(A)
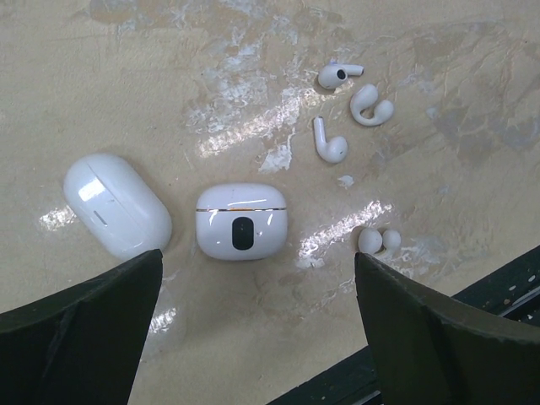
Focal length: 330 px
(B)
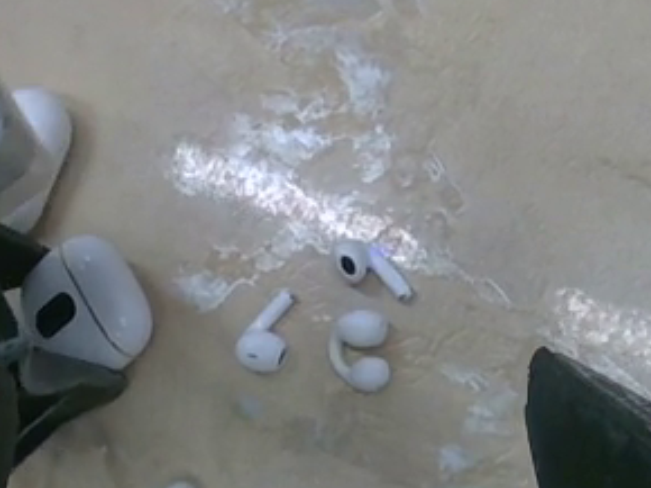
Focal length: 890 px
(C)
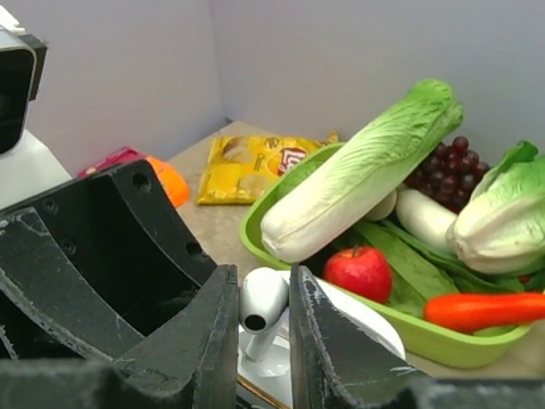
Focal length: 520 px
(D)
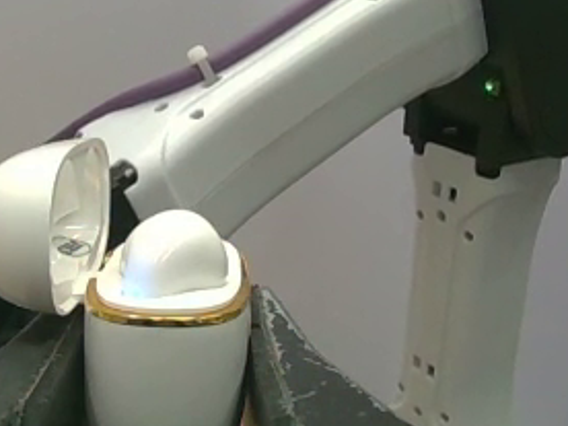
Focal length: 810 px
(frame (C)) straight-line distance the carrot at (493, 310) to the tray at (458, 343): 4.7 cm
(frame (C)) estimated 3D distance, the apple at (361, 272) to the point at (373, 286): 1.9 cm
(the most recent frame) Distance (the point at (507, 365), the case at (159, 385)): 38.1 cm
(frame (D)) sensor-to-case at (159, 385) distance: 10.2 cm
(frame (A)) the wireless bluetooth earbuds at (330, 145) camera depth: 20.4 cm
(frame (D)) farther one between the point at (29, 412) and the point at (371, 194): the point at (371, 194)
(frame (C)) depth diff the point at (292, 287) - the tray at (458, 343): -37.0 cm
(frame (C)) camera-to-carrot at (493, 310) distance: 49.8 cm
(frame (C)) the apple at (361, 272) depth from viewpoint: 56.4 cm
